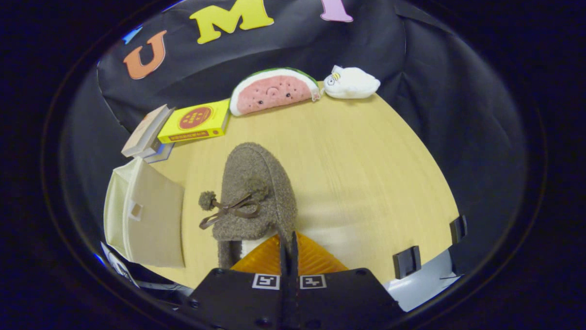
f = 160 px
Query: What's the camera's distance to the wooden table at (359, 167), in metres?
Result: Around 0.331 m.
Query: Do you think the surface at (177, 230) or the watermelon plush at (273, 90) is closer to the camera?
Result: The surface at (177, 230).
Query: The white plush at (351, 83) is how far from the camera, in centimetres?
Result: Around 41.5 cm.
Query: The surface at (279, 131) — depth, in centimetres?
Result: Around 43.6 cm.
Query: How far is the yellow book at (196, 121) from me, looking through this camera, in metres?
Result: Around 0.445 m.
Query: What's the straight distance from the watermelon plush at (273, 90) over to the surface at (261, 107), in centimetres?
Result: Around 7.7 cm.
